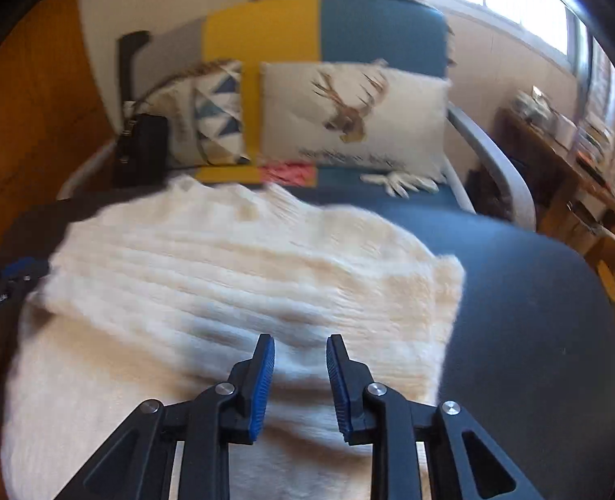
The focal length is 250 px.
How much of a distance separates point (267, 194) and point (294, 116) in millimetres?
439

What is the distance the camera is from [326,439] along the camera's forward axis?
10.6 cm

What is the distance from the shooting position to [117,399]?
0.111m

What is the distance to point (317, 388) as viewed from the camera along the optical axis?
0.406ft

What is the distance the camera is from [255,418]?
0.215 ft

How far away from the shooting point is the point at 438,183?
0.621 meters

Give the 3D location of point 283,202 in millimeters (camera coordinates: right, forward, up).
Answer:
(-22, 235, 45)

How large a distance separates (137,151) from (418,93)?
0.776 meters

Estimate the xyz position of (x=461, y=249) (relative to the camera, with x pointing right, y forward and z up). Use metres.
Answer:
(0.152, 0.215, 0.004)

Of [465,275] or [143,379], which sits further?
[465,275]

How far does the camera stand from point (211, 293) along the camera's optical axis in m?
0.165

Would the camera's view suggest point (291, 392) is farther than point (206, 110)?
No

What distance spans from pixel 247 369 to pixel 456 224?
0.827ft

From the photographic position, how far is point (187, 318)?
0.508 ft

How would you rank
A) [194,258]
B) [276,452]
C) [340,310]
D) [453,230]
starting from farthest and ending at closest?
[453,230] → [194,258] → [340,310] → [276,452]

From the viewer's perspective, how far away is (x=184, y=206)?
0.791 feet

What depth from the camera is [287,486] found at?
9.0 cm

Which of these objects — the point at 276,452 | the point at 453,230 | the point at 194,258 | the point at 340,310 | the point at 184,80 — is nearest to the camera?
the point at 276,452

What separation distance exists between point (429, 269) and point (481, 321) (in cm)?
6.9

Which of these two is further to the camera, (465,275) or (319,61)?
(319,61)

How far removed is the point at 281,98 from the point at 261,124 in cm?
10.1

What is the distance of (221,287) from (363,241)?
0.113m

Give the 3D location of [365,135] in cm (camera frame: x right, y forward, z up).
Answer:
(14.4, 56.2, 28.5)
